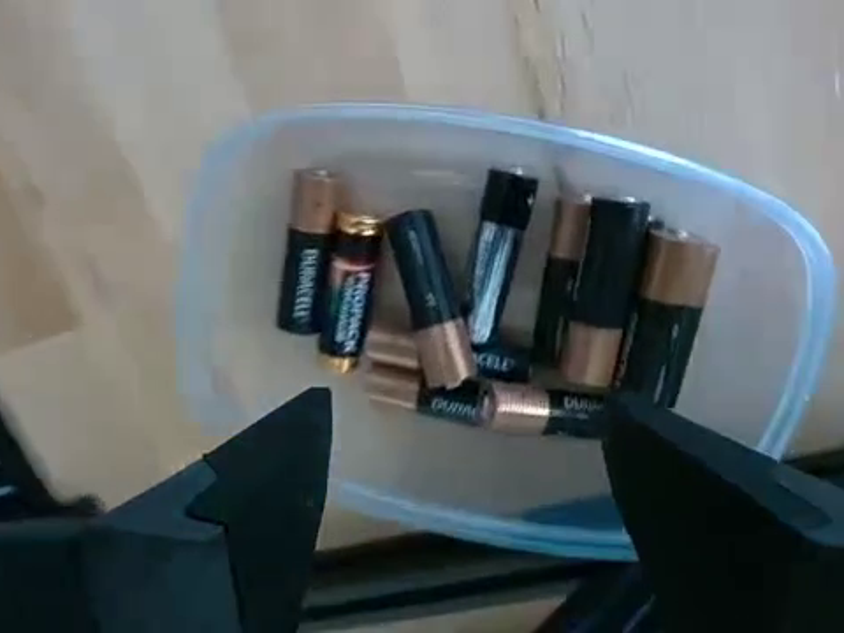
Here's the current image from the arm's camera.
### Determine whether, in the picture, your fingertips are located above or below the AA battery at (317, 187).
Below

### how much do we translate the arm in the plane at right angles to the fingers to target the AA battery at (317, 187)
Left by 42 millimeters; up by 33 millimeters

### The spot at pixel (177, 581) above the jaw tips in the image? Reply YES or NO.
NO

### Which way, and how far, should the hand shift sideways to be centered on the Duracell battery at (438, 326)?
Left by 7 millimeters

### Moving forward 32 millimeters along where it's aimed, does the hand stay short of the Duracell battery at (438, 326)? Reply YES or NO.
YES

